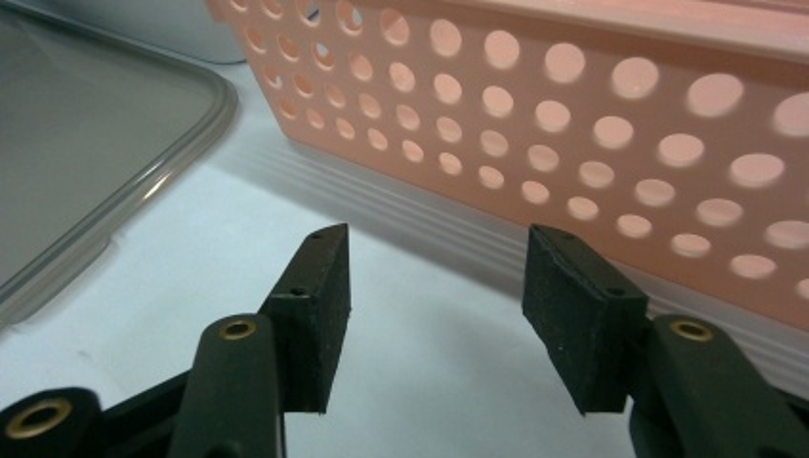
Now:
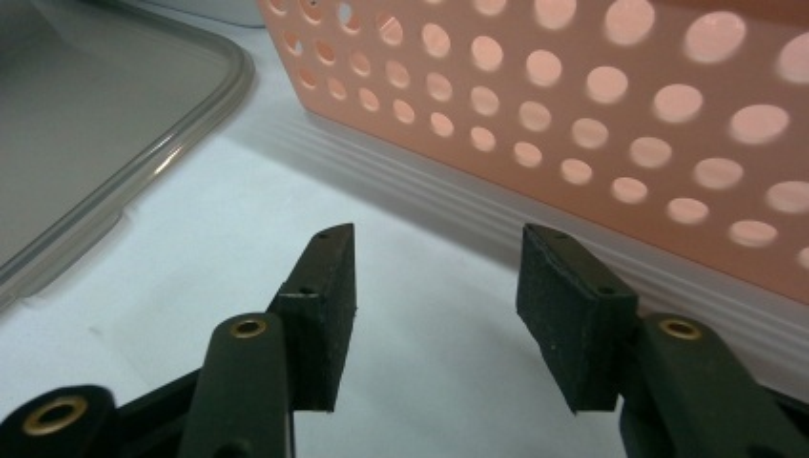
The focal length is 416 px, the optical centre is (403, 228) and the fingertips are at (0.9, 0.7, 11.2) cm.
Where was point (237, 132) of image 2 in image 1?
[221, 160]
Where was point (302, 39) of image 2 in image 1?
[281, 74]
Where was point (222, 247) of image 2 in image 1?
[207, 269]
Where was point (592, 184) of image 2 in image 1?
[598, 220]
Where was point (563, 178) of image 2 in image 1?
[569, 214]
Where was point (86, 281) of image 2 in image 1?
[75, 306]
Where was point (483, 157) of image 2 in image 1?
[467, 184]
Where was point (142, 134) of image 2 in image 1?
[130, 164]
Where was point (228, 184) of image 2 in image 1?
[213, 209]
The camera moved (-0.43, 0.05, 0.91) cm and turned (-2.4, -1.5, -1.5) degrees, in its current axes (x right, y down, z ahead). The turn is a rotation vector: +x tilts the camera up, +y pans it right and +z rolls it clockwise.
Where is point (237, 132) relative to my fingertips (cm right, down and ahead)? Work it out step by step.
Same point in image 1: (221, 160)
Lens distortion: small
Corrected for the turn = (221, 160) rotated by (2.4, 1.5, 1.5) degrees = (235, 138)
Disparity in y = 138 − 132 = 6 px, too small to triangulate
Depth by eye ≈ 17.8 cm
Right of the camera = (x − centre x) × depth / focal length = (237 − 403) × 17.8 / 416 = -7.1 cm
Down from the camera = (y − centre y) × depth / focal length = (132 − 228) × 17.8 / 416 = -4.1 cm
Offset = (right, down, depth) − fingertips = (-7.1, -4.1, 17.8) − (0.9, 0.7, 11.2) = (-8.0, -4.8, 6.6) cm
Would the fingertips close on that exact spot? no
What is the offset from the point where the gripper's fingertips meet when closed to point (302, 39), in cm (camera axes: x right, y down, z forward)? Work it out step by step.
Same point in image 1: (281, 74)
Lens distortion: small
Corrected for the turn = (281, 74) rotated by (2.4, 1.5, 1.5) degrees = (295, 52)
Disparity in y = 52 − 39 = 13 px
Pixels from centre = 52 − 228 = -176 px
Depth = (focal length × move down − pixels from centre × move ahead) / disparity = (416 × 0.05 − (-176) × 0.91) / 13 = (20.8 − (-160.16)) / 13 = 180.96 / 13 = 13.9 cm
Right of the camera = (x − centre x) × depth / focal length = (302 − 403) × 13.9 / 416 = -3.4 cm
Down from the camera = (y − centre y) × depth / focal length = (39 − 228) × 13.9 / 416 = -6.3 cm
Offset = (right, down, depth) − fingertips = (-3.4, -6.3, 13.9) − (0.9, 0.7, 11.2) = (-4.3, -7.0, 2.7) cm
Would the fingertips close on that exact spot? no
